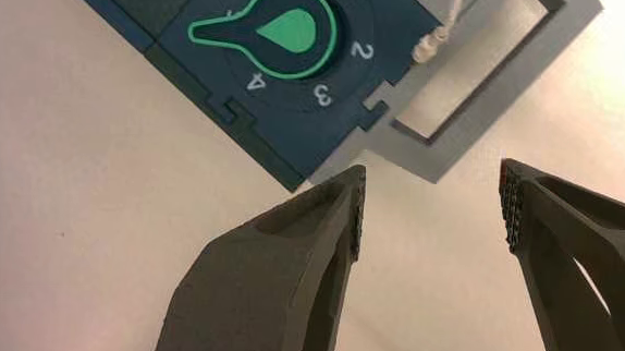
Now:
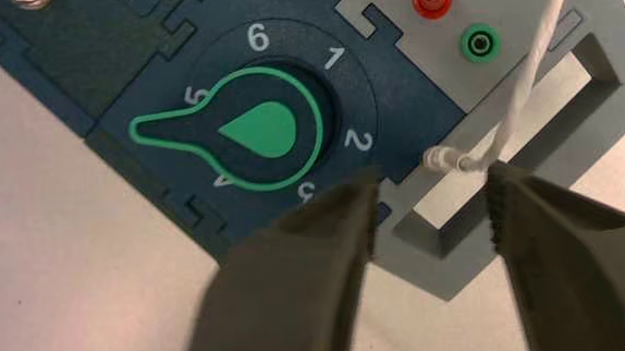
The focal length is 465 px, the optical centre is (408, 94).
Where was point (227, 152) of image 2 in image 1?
[261, 48]
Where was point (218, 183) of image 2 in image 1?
[250, 86]
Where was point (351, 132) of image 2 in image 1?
[356, 44]
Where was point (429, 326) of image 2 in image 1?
[422, 250]
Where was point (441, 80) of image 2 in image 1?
[426, 1]
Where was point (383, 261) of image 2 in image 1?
[379, 149]
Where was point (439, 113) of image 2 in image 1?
[424, 26]
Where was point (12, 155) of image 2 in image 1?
[62, 102]
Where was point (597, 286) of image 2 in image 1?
on the gripper
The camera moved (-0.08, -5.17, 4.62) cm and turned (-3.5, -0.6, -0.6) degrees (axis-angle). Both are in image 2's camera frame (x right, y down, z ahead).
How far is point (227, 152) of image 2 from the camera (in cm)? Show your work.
In image 1: (261, 48)
Lens distortion: small
With the camera's turn undone = (261, 48) rotated by (3.5, 0.6, 0.6) degrees = (266, 18)
Disparity in y = 18 - 152 = -134 px
Pixels from centre = 18 - 94 = -76 px
Depth = (focal length * move down - pixels from centre * move ahead) / disparity = (465 * (-5.17) - (-76) * 4.62) / (-134) = (-2404.05 - (-351.12)) / (-134) = -2052.93 / (-134) = 15.3 cm
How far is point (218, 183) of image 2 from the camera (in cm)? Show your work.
In image 1: (250, 86)
Lens distortion: small
With the camera's turn undone = (250, 86) rotated by (3.5, 0.6, 0.6) degrees = (255, 56)
Disparity in y = 56 - 183 = -127 px
Pixels from centre = 56 - 94 = -38 px
Depth = (focal length * move down - pixels from centre * move ahead) / disparity = (465 * (-5.17) - (-38) * 4.62) / (-127) = (-2404.05 - (-175.56)) / (-127) = -2228.49 / (-127) = 17.5 cm
